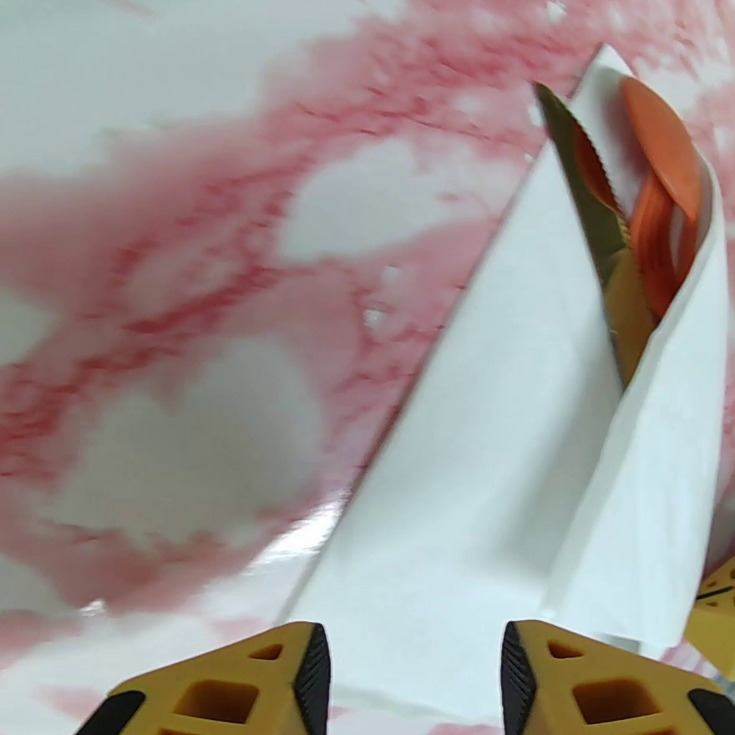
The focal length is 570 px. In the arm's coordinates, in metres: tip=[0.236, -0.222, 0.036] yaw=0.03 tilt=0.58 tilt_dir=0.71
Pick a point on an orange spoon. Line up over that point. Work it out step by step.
Orange spoon: pixel (674, 181)
Going straight down, the gripper lands at: (314, 552)
Gap right in the picture ≈ 0.093 m
Gap up in the picture ≈ 0.090 m
Picture right, in the arm's axes = (cos(yaw), sin(yaw)) = (cos(0.03), sin(0.03)) = (1.000, 0.030)
Picture up, in the arm's axes = (-sin(yaw), cos(yaw)) = (-0.030, 1.000)
Move = gap right * picture right + gap up * picture up = 0.093 * (1.000, 0.030) + 0.090 * (-0.030, 1.000) = (0.090, 0.093) m
New position = tip + move = (0.236, -0.222) + (0.090, 0.093) = (0.326, -0.129) m
Distance to move = sqrt(0.090^2 + 0.093^2) = 0.129 m
Lined up before moving (within 0.02 m)? 0.129 >= 0.02, so no
